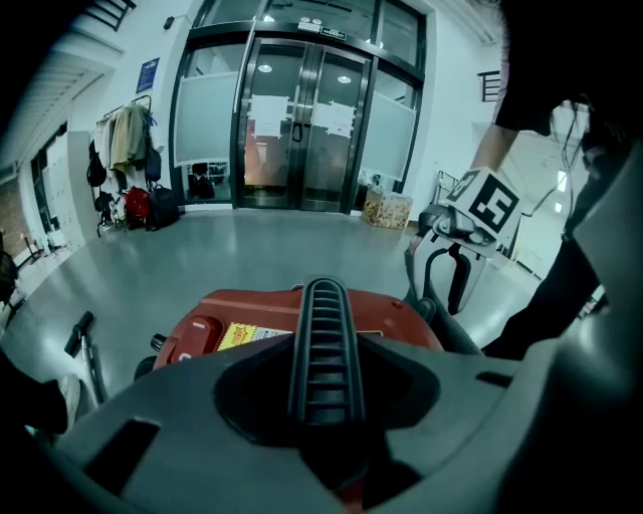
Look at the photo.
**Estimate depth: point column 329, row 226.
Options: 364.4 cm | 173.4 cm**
173.4 cm

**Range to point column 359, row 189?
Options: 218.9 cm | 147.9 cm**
218.9 cm

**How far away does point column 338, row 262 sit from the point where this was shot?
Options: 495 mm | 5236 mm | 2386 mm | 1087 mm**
1087 mm

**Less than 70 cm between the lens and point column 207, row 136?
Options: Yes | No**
No

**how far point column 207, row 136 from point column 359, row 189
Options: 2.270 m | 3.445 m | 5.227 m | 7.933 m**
2.270 m

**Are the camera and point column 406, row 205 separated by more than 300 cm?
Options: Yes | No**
No

